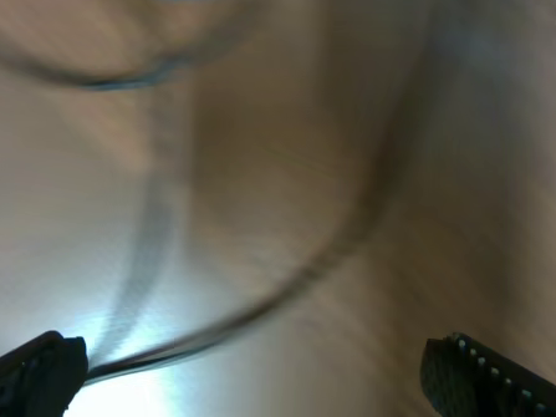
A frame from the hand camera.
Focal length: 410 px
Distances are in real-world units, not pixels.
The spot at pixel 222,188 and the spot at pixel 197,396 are 10.3 centimeters apart.
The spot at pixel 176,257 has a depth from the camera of 19.2 centimeters.
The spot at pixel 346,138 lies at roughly 20.5 centimeters from the camera.
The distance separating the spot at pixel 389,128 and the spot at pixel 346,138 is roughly 2.3 centimeters.
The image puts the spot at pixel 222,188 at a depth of 19.5 centimeters.
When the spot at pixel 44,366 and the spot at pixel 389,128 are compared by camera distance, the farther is the spot at pixel 389,128.
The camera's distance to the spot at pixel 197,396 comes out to 19.5 centimeters.
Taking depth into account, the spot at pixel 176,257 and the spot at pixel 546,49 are 22.1 centimeters apart.
